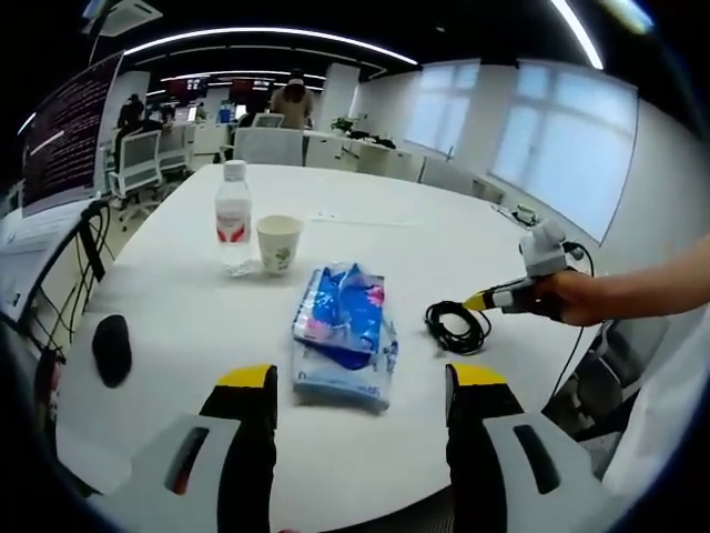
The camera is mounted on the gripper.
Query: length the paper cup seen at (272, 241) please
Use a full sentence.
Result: The real-world length of the paper cup seen at (272, 241) comes to approximately 94 mm.
